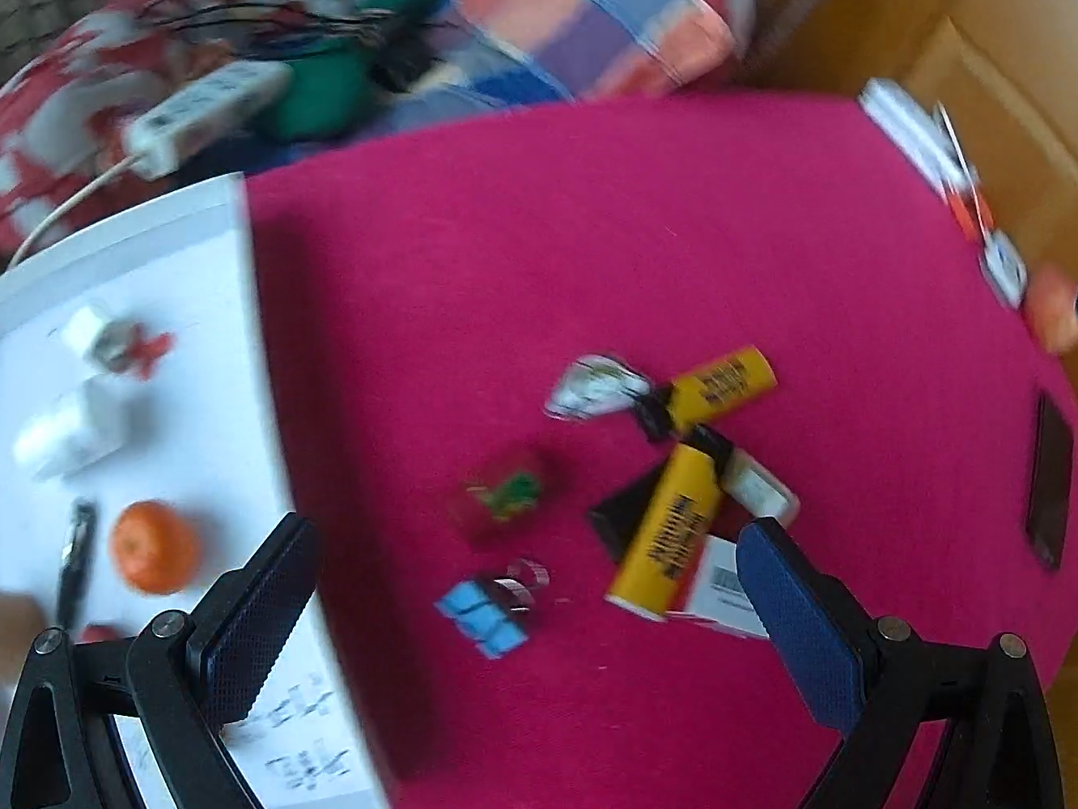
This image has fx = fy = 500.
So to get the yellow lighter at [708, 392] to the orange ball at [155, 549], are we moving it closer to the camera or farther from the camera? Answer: Closer
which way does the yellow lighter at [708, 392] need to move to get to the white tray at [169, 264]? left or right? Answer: Left
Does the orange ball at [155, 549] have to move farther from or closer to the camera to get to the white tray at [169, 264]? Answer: Farther
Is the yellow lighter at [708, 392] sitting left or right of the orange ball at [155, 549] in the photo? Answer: Right
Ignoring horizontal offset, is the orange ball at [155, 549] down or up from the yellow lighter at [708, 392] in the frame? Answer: Down
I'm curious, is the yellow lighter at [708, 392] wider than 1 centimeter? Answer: Yes
